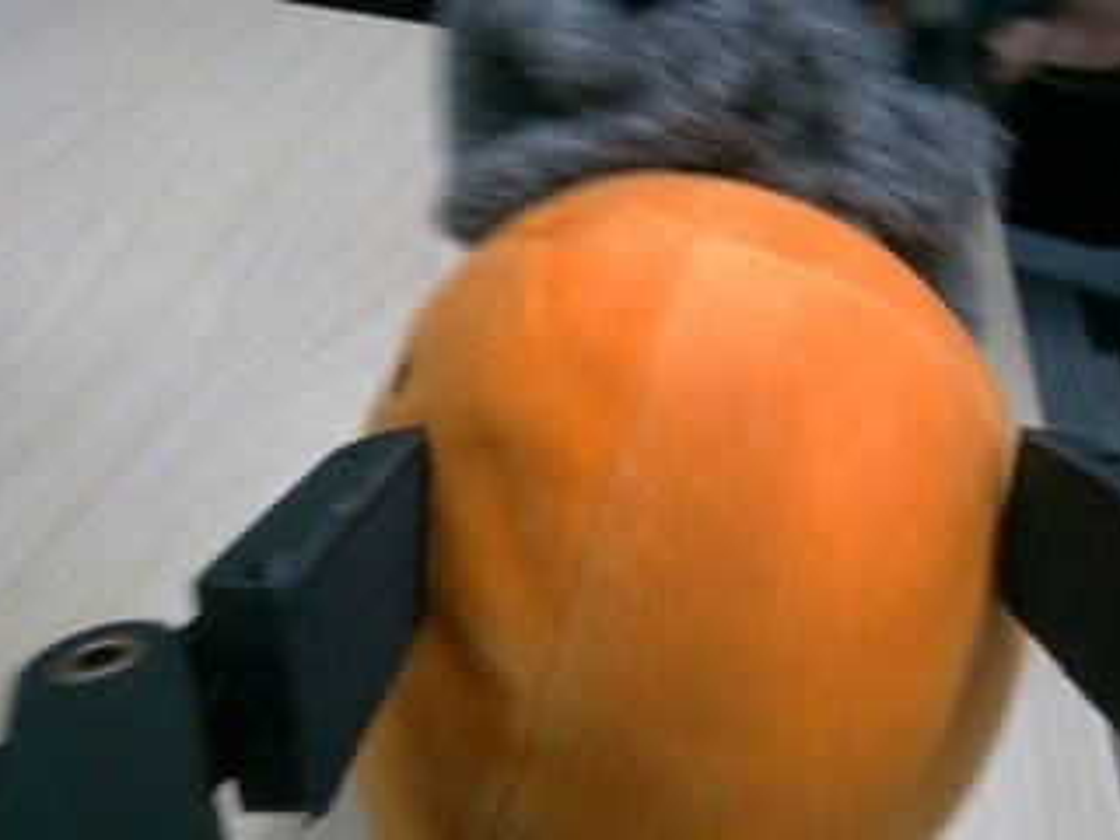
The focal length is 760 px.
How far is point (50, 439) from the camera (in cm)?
22.8
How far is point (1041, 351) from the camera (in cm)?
132.6
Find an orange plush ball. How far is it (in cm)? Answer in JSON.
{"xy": [715, 656], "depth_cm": 7.8}
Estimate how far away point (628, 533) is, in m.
0.077
